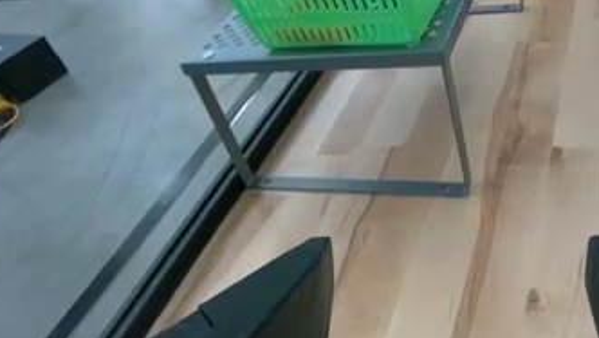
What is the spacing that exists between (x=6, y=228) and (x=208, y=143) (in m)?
0.760

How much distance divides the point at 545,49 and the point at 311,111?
25.3 centimetres

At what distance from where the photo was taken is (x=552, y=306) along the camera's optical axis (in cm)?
35.3

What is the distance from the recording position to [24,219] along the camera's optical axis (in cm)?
232.3

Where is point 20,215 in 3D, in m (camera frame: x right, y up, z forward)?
(-0.989, -0.168, 2.339)

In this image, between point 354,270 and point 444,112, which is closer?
point 354,270

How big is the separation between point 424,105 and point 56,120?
257.3cm

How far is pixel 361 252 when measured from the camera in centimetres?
44.8

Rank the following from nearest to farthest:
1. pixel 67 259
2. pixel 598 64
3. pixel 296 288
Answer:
pixel 296 288
pixel 598 64
pixel 67 259

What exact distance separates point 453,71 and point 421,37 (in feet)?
0.731

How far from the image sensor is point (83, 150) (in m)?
2.566

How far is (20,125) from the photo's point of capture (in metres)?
2.920

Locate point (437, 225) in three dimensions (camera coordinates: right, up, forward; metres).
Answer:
(0.107, -0.043, 0.441)

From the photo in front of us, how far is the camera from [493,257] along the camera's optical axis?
15.73 inches

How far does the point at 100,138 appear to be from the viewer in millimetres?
2601

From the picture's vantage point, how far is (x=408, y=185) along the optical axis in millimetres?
484

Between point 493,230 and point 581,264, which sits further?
point 493,230

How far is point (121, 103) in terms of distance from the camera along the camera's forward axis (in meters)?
2.766

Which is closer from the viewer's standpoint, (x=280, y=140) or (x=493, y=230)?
(x=493, y=230)

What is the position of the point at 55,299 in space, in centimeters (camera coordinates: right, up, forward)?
(-71.7, -38.9, 192.4)

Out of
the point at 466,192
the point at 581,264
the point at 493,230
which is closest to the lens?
the point at 581,264

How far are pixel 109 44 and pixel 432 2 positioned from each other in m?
3.189

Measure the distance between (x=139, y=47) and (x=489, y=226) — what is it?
299.3 cm
